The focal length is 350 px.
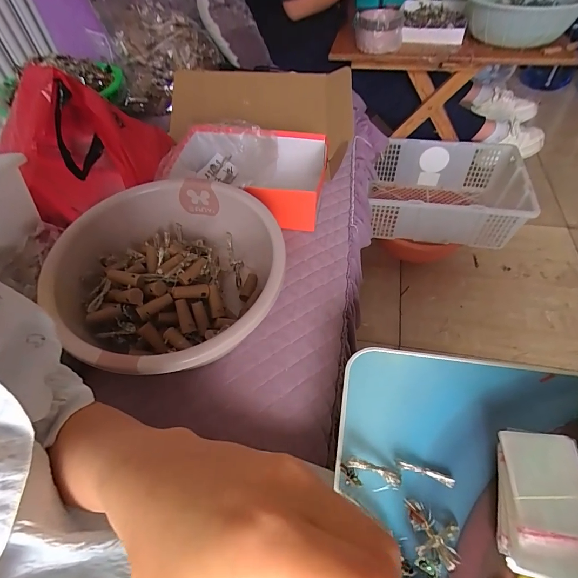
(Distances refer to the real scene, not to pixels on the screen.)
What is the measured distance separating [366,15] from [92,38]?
763mm

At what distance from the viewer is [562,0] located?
866 millimetres

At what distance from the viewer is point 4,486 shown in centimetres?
18.2

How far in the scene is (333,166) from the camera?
0.778m

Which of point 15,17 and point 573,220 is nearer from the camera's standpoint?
point 15,17

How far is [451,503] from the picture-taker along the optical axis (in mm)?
354

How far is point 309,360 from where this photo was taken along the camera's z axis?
56.2 centimetres

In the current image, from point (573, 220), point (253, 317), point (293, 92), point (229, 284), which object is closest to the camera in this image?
point (253, 317)

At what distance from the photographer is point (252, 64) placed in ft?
3.783

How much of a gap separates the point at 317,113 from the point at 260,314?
0.728 meters

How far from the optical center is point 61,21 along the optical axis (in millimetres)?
1028

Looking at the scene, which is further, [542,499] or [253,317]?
[253,317]

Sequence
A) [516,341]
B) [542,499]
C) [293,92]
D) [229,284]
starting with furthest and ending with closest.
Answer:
[516,341] > [293,92] > [229,284] > [542,499]

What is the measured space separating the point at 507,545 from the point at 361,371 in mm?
212

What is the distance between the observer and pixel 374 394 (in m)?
0.436

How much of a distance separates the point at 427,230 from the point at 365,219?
1.074 ft

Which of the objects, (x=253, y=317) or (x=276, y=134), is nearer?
(x=253, y=317)

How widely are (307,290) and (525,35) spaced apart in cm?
85.1

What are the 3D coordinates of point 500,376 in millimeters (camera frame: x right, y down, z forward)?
(258, 107, 426)

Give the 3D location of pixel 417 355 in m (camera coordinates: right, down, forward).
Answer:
(0.167, 0.086, 0.455)

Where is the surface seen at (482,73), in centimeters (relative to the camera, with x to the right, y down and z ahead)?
(92.9, -103.5, 167.6)

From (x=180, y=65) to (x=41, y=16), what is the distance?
57.5cm

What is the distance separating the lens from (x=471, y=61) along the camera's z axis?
88.4cm
